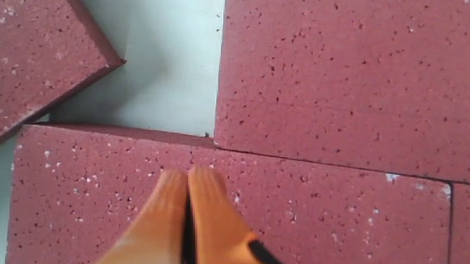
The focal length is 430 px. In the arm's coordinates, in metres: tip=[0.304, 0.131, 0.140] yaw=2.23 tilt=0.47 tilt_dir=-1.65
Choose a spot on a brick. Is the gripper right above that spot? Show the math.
Brick: pixel (9, 41)
Spot straight below the gripper: (259, 142)
Offset right in the picture ≈ -0.137 m
Offset up in the picture ≈ 0.050 m
Picture right, in the arm's axes = (cos(yaw), sin(yaw)) = (cos(2.23), sin(2.23)) = (-0.612, 0.790)
Picture up, in the arm's axes = (-sin(yaw), cos(yaw)) = (-0.790, -0.612)
Move = offset right × picture right + offset up × picture up = -0.137 × (-0.612, 0.790) + 0.050 × (-0.790, -0.612) = (0.044, -0.139) m
Goal = tip + move = (0.304, 0.131) + (0.044, -0.139) = (0.348, -0.008) m
Length of the move = √(0.044² + (-0.139)²) = 0.146 m
Lined up (within 0.02 m)? 0.146 ≥ 0.02, so no
